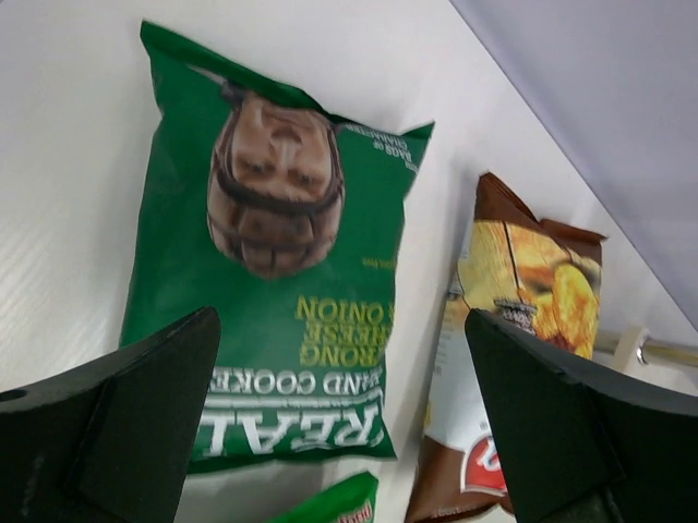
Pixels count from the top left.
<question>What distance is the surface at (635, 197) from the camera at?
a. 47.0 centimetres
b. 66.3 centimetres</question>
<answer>a.</answer>
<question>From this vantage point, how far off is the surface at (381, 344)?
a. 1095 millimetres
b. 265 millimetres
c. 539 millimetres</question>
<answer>b.</answer>
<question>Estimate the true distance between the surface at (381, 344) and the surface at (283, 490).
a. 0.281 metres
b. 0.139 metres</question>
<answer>b.</answer>
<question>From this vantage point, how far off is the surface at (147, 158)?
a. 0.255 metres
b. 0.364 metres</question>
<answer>a.</answer>
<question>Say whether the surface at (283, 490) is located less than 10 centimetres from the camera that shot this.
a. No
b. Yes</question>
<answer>a.</answer>
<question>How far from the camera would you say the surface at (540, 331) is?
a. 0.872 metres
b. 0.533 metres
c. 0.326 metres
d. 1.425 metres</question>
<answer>c.</answer>
